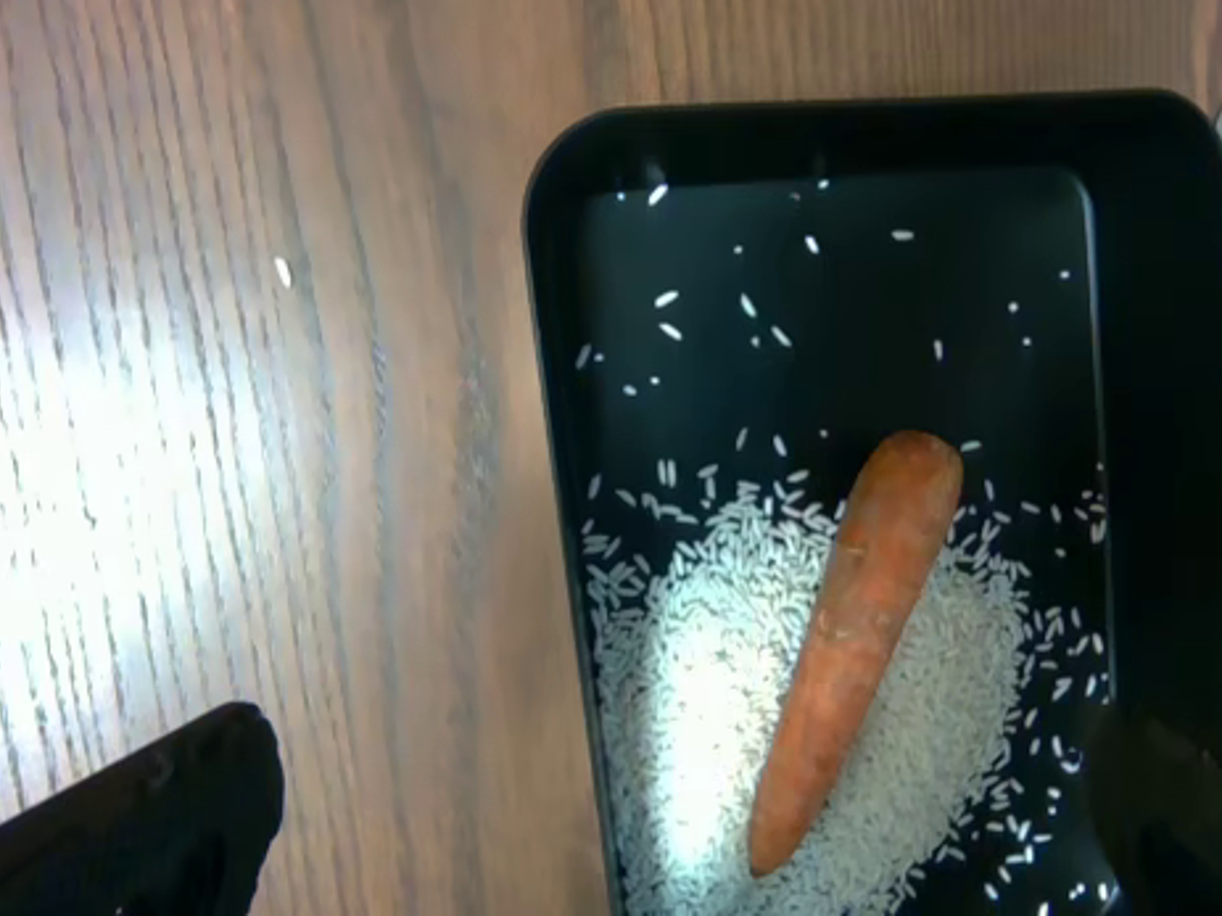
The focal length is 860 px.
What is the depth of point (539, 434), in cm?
22.9
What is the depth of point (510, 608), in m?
0.23
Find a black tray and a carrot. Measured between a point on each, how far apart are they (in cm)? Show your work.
Black tray: pixel (1057, 194), depth ≈ 25.6 cm
Carrot: pixel (906, 494), depth ≈ 22.2 cm
Difference in the image plane ≈ 10.4 cm
Depth difference = 25.6 − 22.2 = 3.4 cm
Total distance = √(difference in the image plane² + depth difference²) = √(10.4² + 3.4²) = 10.9 cm
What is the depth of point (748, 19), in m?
0.24
